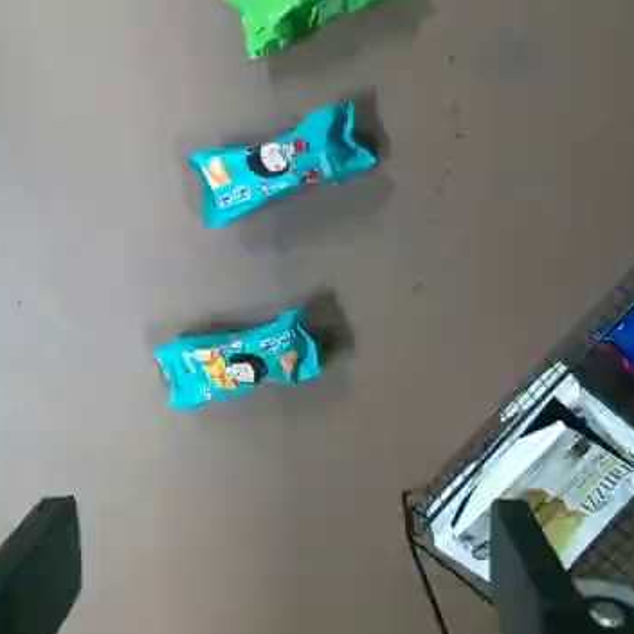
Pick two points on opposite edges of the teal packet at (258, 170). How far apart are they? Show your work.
Actual size ≈ 11.4 cm
Opposite edges: (204, 191), (354, 134)
Size in pixels = √((354 - 204)² + (191 - 134)²) = 160 px
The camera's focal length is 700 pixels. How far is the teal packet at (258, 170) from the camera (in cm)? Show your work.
Depth = focal length · actual size / size in pixels = 700 · 11.4 / 160 = 49.9 cm
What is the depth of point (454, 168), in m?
0.519
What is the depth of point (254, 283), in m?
0.543
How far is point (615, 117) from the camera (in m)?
0.506
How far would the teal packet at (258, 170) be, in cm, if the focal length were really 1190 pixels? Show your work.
Depth = focal length · actual size / size in pixels = 1190 · 11.4 / 160 = 84.8 cm
